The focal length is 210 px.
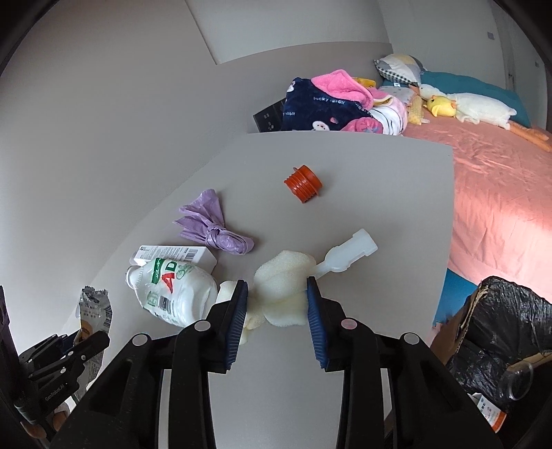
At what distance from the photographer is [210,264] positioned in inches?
8.80

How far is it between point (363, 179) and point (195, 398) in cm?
27.2

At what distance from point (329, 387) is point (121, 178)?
465mm

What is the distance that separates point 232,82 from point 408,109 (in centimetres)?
102.8

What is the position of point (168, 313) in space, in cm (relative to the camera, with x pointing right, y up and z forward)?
(-10.0, -7.6, 16.9)

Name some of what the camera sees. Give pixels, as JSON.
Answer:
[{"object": "pink bed", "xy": [500, 180]}, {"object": "black bag", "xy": [500, 328]}]

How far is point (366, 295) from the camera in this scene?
0.15 meters

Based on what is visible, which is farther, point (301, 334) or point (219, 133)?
point (219, 133)

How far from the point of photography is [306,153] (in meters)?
0.34

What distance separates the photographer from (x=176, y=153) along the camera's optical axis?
412mm

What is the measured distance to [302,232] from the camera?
0.736 ft

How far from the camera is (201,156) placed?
46.3 cm

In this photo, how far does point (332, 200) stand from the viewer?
0.796ft

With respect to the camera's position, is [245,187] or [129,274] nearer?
[129,274]

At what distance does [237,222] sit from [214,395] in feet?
0.68

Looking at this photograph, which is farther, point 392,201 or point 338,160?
point 338,160

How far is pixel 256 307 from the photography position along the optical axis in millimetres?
118

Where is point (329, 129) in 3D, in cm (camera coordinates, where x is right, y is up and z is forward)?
(13.8, 26.9, 49.6)
